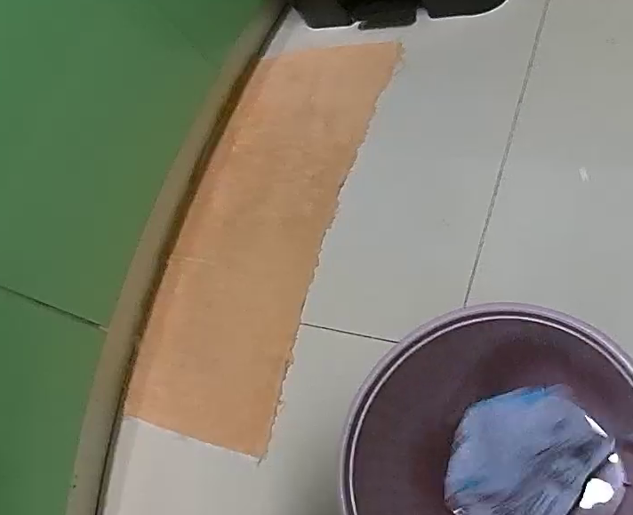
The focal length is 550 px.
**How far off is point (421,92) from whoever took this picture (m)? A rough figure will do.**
0.71 m

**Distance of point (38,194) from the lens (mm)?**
621 mm

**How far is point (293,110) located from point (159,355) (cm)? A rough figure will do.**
40 cm

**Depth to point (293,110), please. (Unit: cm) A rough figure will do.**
82 cm

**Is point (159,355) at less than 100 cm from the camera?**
yes

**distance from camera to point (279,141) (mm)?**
799 mm

